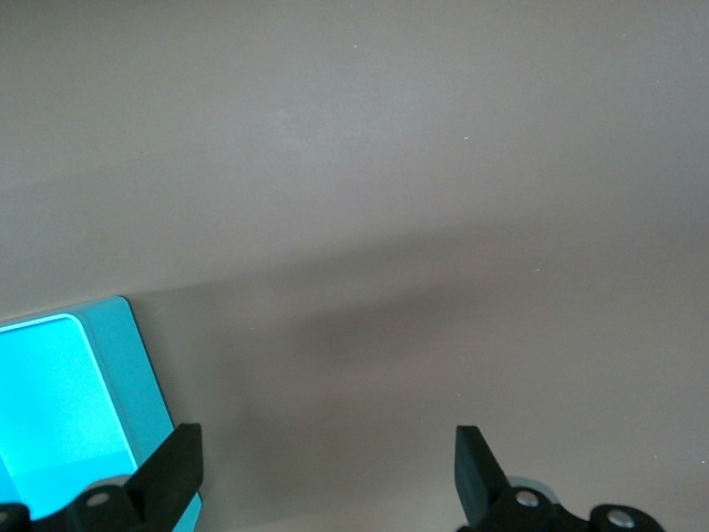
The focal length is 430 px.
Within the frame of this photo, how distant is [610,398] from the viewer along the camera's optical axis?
0.541 meters

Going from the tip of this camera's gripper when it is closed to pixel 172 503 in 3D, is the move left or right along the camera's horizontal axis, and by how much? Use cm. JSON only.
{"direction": "left", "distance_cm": 4.5}

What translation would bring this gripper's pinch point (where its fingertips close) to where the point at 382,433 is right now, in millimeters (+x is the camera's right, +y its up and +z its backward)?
(42, -146, -383)

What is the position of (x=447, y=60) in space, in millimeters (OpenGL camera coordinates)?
(95, 223, -453)

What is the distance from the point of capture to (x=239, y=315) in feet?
1.674

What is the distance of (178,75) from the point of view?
452 millimetres

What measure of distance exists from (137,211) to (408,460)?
1.477 feet

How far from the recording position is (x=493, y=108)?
1.524 feet

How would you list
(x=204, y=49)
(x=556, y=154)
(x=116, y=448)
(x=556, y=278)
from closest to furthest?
1. (x=204, y=49)
2. (x=556, y=154)
3. (x=556, y=278)
4. (x=116, y=448)

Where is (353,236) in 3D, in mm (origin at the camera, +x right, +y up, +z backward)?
(-5, 39, -492)

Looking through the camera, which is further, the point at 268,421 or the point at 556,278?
the point at 268,421

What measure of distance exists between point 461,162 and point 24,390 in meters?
0.589

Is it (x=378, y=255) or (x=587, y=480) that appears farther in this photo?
(x=587, y=480)

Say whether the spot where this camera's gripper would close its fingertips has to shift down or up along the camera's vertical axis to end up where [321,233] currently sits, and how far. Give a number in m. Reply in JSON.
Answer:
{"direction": "up", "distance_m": 0.105}

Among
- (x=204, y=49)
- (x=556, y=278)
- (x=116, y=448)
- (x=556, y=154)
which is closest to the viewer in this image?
(x=204, y=49)

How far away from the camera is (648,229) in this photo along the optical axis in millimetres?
496

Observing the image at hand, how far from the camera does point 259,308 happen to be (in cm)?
50.9

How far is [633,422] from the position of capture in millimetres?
550

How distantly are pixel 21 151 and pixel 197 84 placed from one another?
209 mm

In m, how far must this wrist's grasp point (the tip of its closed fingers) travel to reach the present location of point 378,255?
0.344

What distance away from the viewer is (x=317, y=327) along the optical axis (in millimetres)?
515

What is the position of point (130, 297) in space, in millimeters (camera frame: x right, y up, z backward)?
(-269, -32, -503)

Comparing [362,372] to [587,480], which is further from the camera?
[587,480]

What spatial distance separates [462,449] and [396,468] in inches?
18.21

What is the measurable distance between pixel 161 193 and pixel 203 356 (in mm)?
198

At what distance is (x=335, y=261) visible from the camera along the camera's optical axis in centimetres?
49.8

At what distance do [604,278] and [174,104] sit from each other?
1.730ft
